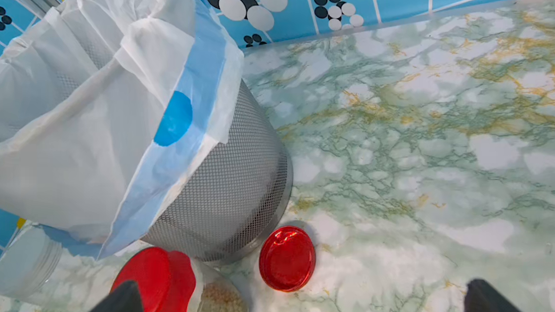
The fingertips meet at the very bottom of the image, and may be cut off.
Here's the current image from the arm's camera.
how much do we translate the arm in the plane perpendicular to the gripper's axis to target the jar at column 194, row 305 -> Left 8.7 cm, down 17.9 cm.
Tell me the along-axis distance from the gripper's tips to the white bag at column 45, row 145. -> 11.2 cm.
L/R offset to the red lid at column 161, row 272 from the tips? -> Left 11.3 cm.
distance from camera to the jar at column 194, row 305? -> 28.5 cm.
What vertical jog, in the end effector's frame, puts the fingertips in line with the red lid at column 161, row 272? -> Down 15.0 cm.
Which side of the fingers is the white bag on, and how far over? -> Left 15.7 cm.
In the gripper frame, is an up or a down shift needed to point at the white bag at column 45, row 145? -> Down.
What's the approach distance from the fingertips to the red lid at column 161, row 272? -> 12.9 cm.
